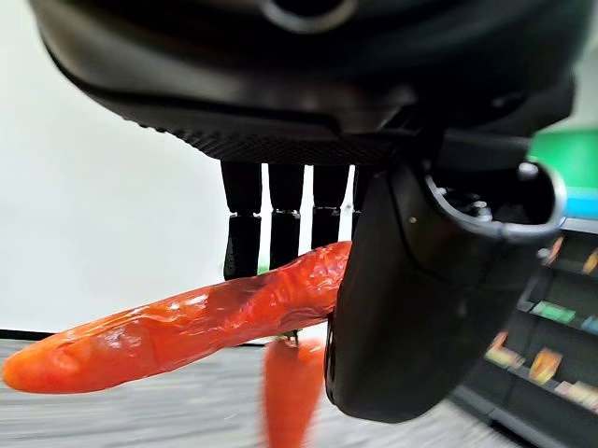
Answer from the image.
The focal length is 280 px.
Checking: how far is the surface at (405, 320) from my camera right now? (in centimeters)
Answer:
6.3 centimeters
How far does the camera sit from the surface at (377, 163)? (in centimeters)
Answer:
7.7 centimeters
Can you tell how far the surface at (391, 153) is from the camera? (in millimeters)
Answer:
65 millimeters
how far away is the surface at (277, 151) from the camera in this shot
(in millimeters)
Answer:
76 millimeters
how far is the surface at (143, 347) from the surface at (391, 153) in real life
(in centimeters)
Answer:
9.4 centimeters
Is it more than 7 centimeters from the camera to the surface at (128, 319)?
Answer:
yes
